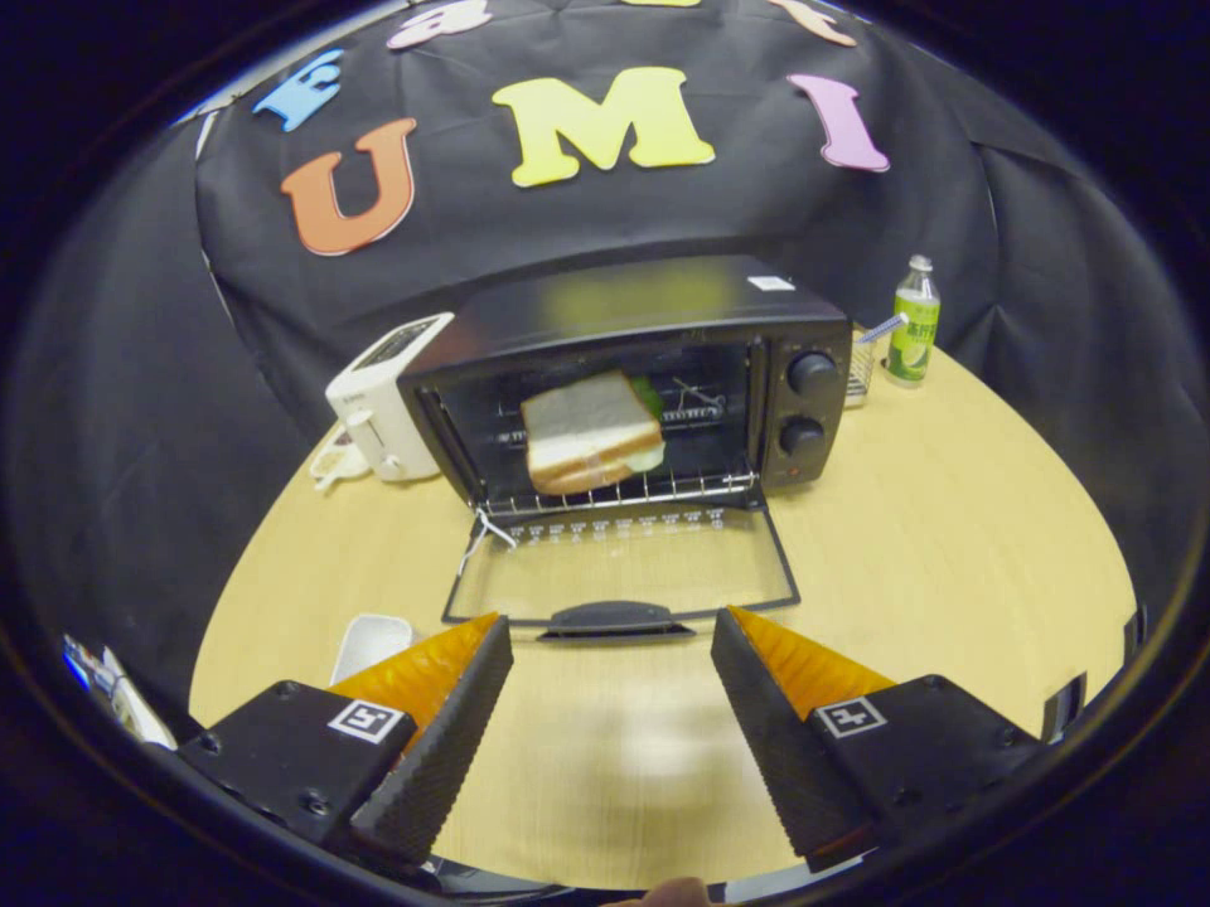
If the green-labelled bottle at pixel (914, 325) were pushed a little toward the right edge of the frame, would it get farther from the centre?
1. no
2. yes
2
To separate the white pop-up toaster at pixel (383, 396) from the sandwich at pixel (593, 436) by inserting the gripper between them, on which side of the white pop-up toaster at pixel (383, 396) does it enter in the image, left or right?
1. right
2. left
1
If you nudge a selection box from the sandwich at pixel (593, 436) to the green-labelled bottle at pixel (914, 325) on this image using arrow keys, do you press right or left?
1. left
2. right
2
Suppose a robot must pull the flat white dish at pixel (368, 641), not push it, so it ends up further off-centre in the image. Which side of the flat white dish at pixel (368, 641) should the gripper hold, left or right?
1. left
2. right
1
